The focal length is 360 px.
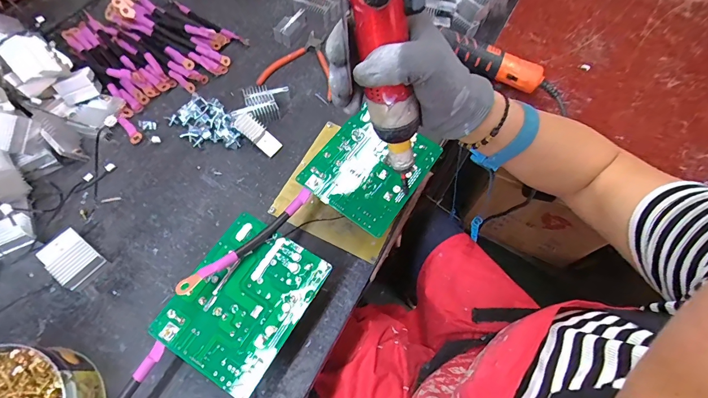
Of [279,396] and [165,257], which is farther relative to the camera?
[165,257]

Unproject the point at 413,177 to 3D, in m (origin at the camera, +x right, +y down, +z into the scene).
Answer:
(0.073, -0.026, 0.441)

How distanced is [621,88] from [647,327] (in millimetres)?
526

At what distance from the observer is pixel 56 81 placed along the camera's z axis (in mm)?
508

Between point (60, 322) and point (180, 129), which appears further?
point (180, 129)

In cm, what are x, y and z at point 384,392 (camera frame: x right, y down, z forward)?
(4.4, 28.3, 52.1)

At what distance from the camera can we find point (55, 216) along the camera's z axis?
1.519ft

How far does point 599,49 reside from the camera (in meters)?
0.678

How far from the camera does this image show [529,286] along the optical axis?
4.051 ft

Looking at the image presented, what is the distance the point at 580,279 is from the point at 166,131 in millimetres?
1195

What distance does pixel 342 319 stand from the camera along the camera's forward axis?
42.9 centimetres

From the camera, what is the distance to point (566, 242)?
1.007 metres

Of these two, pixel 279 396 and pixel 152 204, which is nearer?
pixel 279 396

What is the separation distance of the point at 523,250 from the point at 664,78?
653 mm

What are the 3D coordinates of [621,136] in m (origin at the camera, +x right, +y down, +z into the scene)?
(0.415, -0.097, 0.554)

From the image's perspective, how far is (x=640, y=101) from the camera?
59.6cm

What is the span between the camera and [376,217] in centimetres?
41.0

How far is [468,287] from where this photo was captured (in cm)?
64.9

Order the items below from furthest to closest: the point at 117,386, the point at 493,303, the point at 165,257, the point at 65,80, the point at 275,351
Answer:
the point at 493,303 → the point at 65,80 → the point at 165,257 → the point at 117,386 → the point at 275,351

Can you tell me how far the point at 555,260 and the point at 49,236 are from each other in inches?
47.62

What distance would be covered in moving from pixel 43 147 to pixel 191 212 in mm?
213

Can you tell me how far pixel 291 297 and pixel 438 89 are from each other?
24.7 centimetres

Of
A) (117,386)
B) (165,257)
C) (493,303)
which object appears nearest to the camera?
(117,386)
